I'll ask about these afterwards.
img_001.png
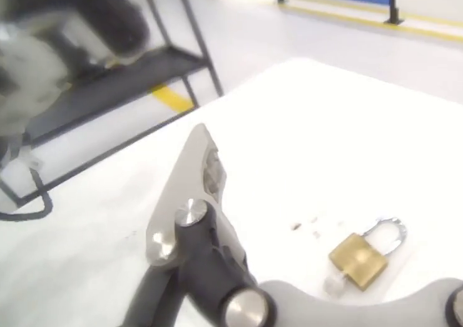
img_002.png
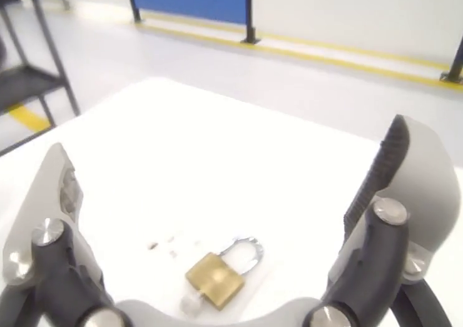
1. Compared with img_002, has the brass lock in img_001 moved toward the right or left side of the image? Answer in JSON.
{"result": "right"}
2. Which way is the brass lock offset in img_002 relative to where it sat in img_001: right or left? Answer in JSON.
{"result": "left"}
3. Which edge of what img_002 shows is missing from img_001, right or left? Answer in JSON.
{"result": "right"}
